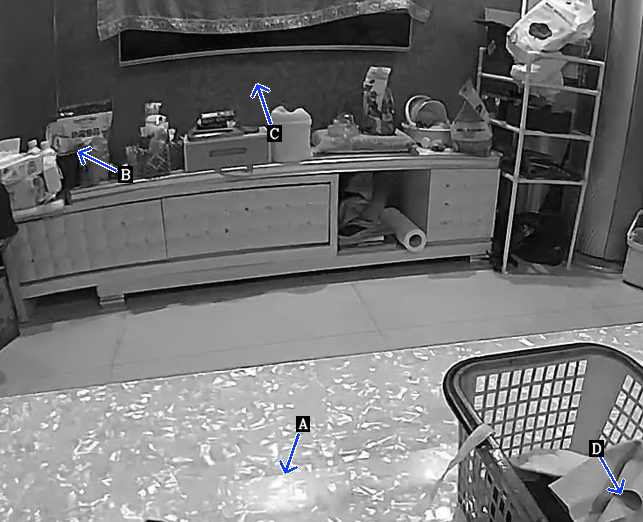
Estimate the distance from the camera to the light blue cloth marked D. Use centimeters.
29
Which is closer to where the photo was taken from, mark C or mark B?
mark B
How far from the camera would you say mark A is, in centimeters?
49
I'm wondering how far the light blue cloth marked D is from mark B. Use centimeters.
171
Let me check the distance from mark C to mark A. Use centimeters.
167
